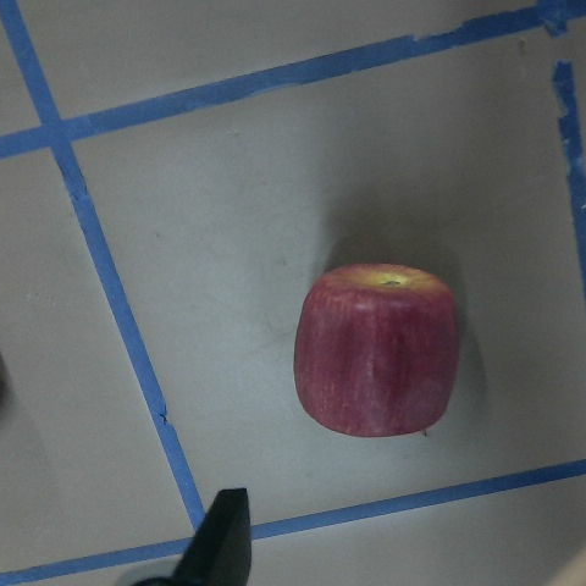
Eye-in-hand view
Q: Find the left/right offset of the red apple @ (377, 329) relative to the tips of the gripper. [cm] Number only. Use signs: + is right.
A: -1.2
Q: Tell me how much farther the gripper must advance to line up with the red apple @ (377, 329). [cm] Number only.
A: 7.0
